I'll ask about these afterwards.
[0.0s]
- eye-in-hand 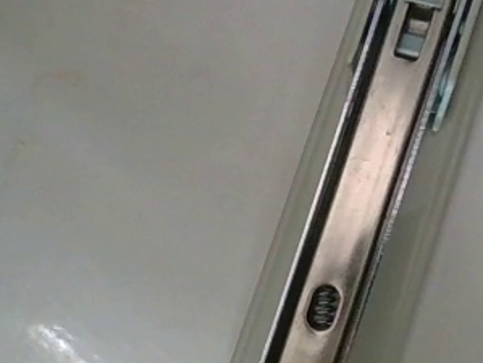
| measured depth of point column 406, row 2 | 12.2 centimeters |
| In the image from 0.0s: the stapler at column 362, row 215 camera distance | 12.0 centimeters |
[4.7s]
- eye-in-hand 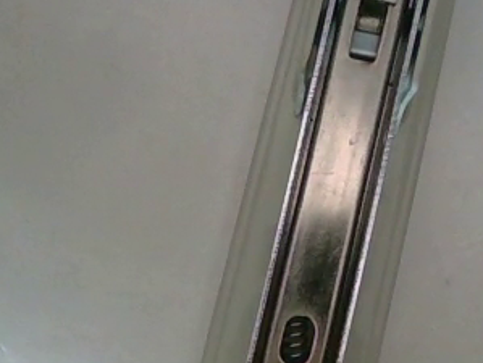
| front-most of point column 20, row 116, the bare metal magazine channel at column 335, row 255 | The bare metal magazine channel at column 335, row 255 |
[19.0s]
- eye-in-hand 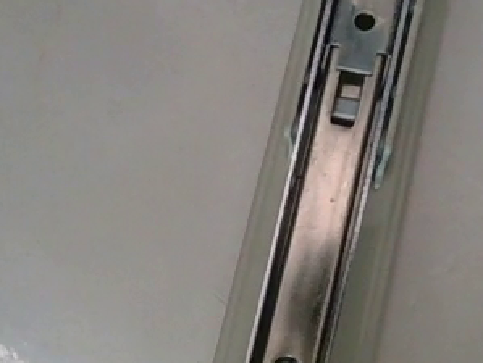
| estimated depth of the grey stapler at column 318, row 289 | 12.0 centimeters |
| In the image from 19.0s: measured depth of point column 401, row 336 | 14.2 centimeters |
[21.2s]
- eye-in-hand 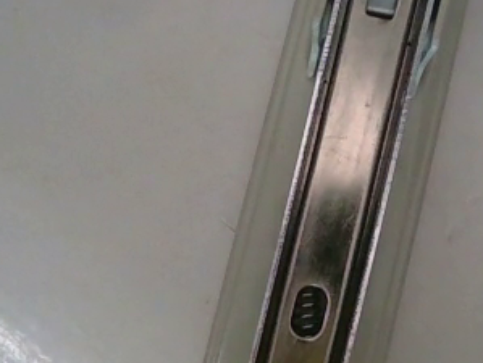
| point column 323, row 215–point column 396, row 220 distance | 3.0 centimeters |
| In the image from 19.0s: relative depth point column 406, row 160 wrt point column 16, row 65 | -2.2 centimeters |
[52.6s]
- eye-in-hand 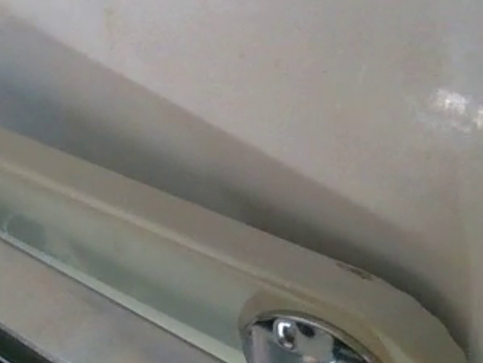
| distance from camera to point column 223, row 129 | 11.0 centimeters |
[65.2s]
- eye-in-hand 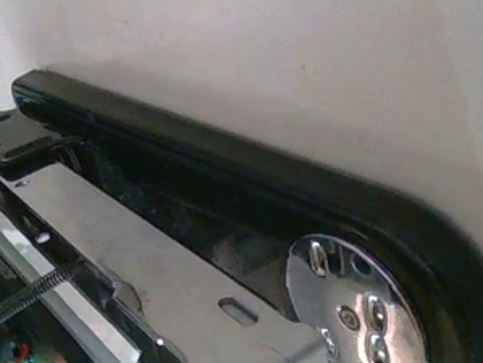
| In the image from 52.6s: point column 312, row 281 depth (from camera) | 9.8 centimeters |
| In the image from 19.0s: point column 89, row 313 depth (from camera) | 15.6 centimeters |
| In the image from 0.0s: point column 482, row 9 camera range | 14.6 centimeters |
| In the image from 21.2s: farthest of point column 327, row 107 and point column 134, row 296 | Point column 134, row 296 |
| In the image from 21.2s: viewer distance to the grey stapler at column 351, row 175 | 10.5 centimeters |
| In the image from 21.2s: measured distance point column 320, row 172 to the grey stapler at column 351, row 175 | 0.5 centimeters |
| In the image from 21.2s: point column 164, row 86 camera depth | 13.9 centimeters |
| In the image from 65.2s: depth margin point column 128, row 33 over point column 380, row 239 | 5.1 centimeters |
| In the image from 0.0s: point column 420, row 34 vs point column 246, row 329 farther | Point column 246, row 329 |
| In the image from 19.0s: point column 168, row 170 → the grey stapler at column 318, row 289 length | 5.5 centimeters |
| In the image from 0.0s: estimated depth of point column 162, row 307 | 15.5 centimeters |
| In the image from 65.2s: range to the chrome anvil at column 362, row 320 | 9.2 centimeters |
